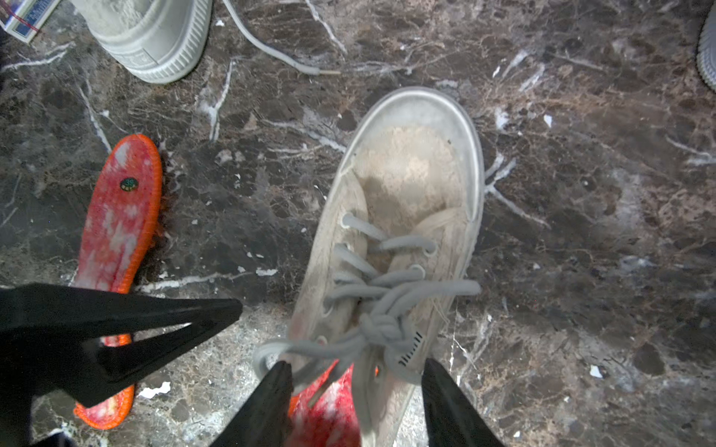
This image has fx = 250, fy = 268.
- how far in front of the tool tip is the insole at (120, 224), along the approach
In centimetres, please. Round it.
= 13
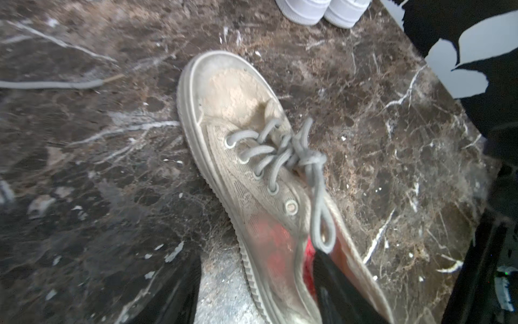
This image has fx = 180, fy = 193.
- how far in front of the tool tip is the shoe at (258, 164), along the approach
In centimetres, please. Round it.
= 5
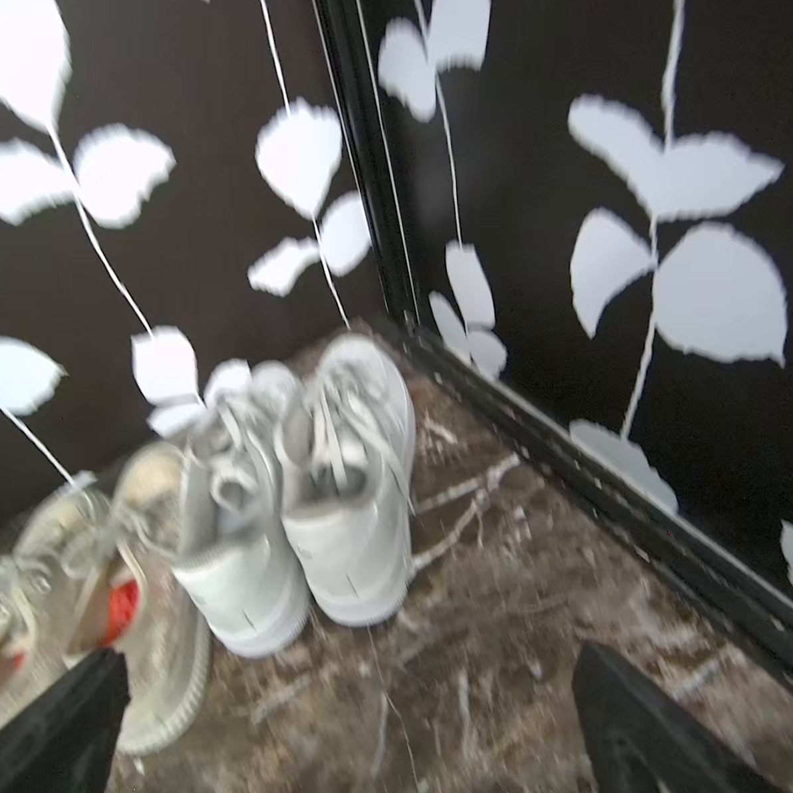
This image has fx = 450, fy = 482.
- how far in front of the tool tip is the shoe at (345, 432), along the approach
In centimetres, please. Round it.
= 22
